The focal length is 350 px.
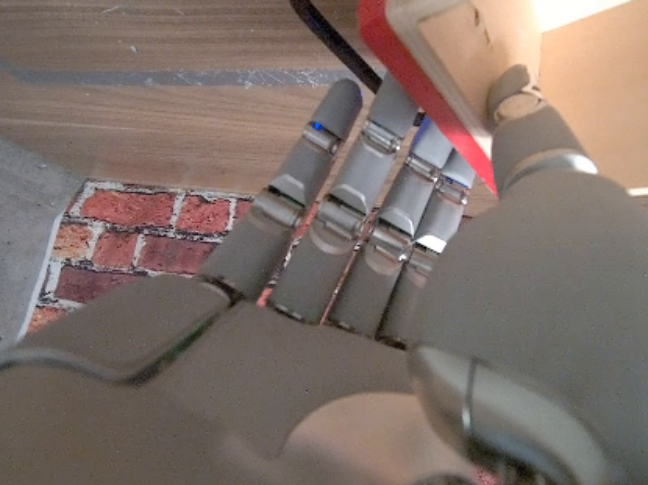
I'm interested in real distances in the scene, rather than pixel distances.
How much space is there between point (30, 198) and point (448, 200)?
757 mm

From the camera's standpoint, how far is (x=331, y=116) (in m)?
0.123

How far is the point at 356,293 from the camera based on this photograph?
109 millimetres

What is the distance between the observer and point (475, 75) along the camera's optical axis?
96mm

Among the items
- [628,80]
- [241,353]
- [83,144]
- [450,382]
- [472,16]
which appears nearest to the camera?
[450,382]

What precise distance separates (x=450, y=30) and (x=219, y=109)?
1.102 feet

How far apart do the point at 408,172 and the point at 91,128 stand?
0.518 meters

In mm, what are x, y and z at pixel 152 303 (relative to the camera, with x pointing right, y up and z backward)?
(-32, -11, -74)

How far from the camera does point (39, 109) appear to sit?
19.59 inches

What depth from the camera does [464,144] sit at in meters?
0.110

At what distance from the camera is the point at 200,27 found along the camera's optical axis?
28.3cm

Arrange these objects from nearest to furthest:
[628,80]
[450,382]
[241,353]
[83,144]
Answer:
[450,382]
[241,353]
[628,80]
[83,144]

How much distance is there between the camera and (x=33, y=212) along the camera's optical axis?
682mm

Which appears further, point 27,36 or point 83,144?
point 83,144

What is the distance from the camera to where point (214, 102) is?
0.373 metres

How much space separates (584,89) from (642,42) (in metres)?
0.028

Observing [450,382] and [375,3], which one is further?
[375,3]

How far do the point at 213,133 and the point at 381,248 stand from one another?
373mm

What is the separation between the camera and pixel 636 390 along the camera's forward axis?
0.033 m

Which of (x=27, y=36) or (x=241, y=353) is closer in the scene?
(x=241, y=353)

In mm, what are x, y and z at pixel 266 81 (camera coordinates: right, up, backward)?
(-47, 130, -320)

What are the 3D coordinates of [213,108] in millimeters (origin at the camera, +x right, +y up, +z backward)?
(-109, 128, -385)
